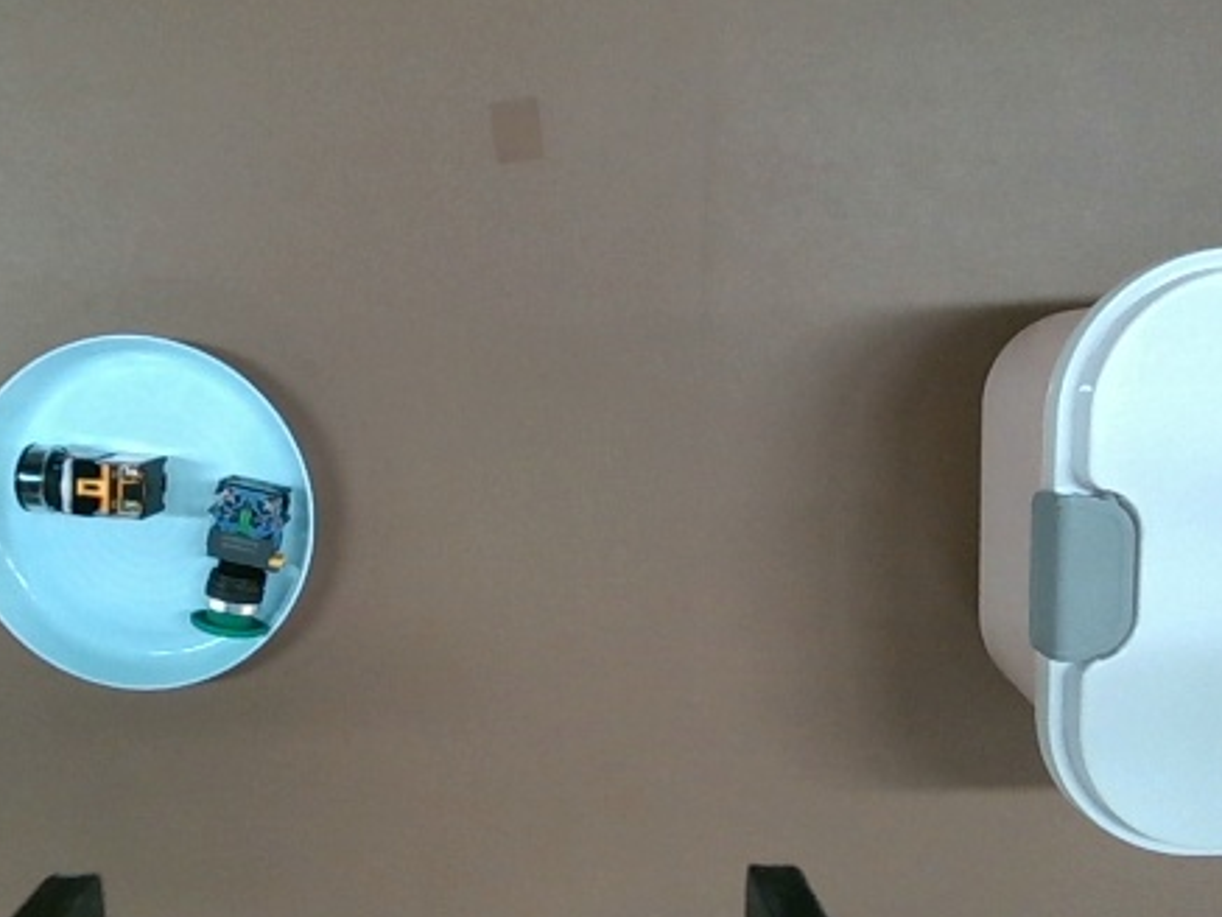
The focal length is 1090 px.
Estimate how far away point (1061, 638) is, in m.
0.407
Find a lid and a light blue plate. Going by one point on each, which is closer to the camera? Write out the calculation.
Lid: at (1215, 434), depth ≈ 39.4 cm
Light blue plate: at (96, 594), depth ≈ 57.3 cm
Depths: 39.4 < 57.3
Closer to the camera: lid
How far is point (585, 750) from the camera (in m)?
0.581
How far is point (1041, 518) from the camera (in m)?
0.411
